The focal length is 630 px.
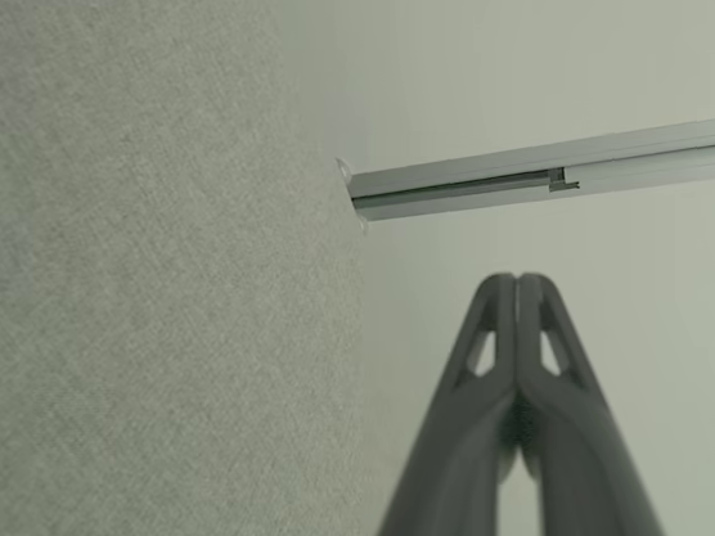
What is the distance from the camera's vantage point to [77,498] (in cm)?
20.9

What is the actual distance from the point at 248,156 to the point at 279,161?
1.09 inches

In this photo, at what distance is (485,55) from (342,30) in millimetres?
153

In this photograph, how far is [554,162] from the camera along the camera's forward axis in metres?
0.657

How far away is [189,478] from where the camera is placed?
24.9 cm

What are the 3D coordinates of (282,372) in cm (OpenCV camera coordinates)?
(-3.3, 4.8, 31.0)

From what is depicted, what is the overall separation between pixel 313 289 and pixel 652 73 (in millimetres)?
454

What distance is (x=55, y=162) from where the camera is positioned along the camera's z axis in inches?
8.60

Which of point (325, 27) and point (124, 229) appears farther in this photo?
point (325, 27)

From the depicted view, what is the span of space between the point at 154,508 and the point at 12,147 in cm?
12.1

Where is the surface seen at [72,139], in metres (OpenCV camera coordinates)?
(-0.087, -0.041, 0.225)

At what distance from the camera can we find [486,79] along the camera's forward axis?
0.655 meters

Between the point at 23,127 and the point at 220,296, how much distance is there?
95mm

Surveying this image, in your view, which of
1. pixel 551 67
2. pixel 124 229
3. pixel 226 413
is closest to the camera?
pixel 124 229

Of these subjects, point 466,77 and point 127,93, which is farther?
point 466,77

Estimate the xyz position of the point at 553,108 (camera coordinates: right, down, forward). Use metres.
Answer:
(0.205, -0.172, 0.645)

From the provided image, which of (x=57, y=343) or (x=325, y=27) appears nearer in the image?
(x=57, y=343)

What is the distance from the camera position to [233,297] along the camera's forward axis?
28.6 centimetres

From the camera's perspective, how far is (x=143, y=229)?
24.7 centimetres

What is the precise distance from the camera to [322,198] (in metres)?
0.383

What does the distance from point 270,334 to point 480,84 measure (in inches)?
17.75

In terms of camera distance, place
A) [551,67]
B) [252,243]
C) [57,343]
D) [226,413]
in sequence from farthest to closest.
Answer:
[551,67] → [252,243] → [226,413] → [57,343]

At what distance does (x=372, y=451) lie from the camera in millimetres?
385
